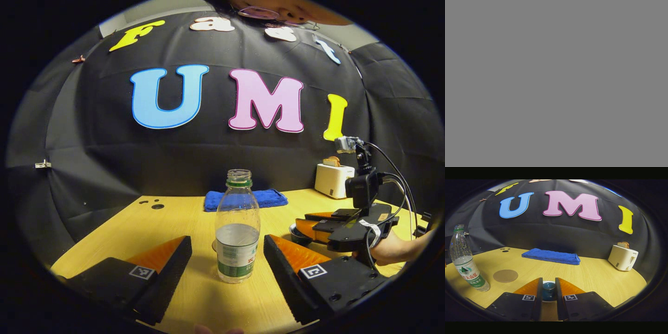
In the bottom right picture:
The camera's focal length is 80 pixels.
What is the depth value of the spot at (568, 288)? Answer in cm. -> Roughly 9.7 cm
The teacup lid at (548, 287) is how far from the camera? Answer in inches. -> Roughly 4.2 in
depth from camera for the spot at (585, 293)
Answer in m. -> Roughly 0.073 m
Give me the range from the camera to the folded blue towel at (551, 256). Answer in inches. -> Roughly 16.8 in
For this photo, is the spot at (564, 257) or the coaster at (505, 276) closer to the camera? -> The coaster at (505, 276)
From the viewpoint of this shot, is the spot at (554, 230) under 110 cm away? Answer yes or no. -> Yes
